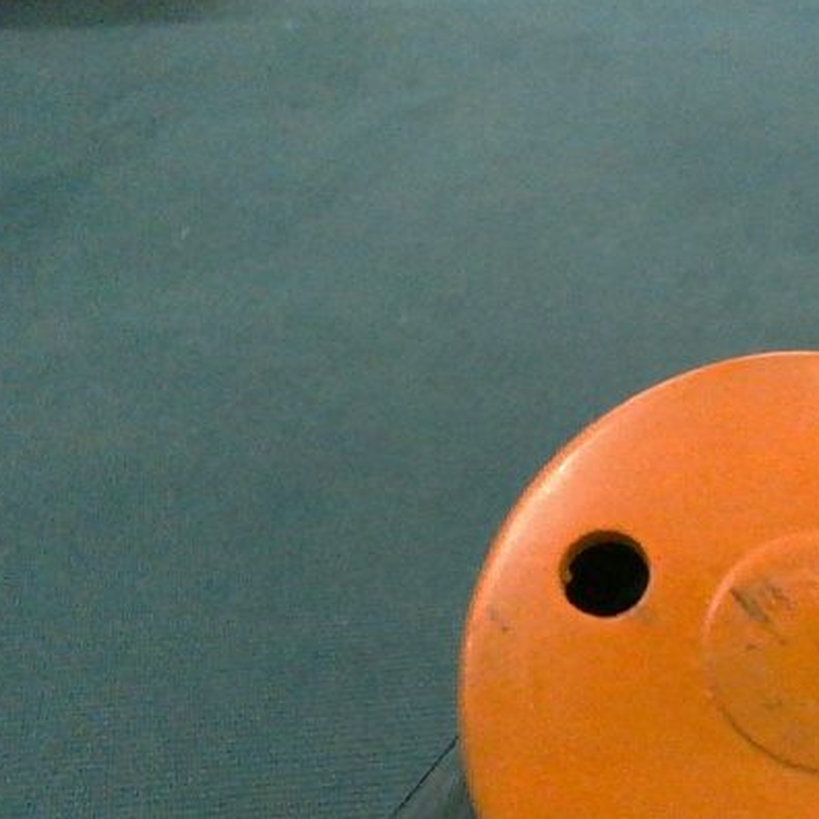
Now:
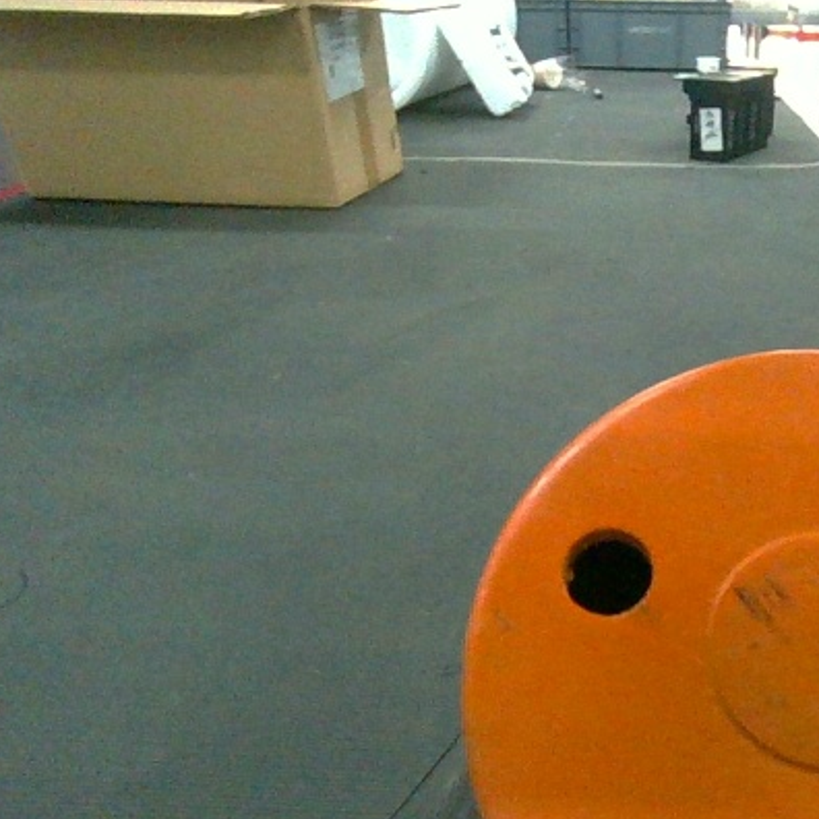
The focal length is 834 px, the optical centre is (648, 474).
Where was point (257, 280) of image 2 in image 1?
[128, 95]
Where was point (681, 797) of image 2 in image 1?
moved
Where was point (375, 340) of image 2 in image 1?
[304, 169]
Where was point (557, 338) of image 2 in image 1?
[540, 147]
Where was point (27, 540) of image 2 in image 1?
out of view
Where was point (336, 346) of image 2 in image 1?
[254, 182]
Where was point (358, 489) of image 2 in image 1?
[332, 388]
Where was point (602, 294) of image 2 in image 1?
[582, 83]
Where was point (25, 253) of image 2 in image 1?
out of view
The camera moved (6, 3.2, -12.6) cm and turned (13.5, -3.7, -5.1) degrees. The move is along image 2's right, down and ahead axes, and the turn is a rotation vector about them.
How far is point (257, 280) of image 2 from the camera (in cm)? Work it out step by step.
Match in image 1: (128, 95)
Lens distortion: small
With the camera's turn undone = (128, 95) rotated by (-13.5, 3.7, 5.1) degrees = (259, 285)
Disparity in y = 285 - 280 = 5 px, too small to triangulate
Estimated depth ≈ 88.6 cm
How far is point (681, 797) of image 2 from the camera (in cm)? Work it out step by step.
Match in image 1: it moved, so can't triangulate
Estimated depth ≈ 6.8 cm
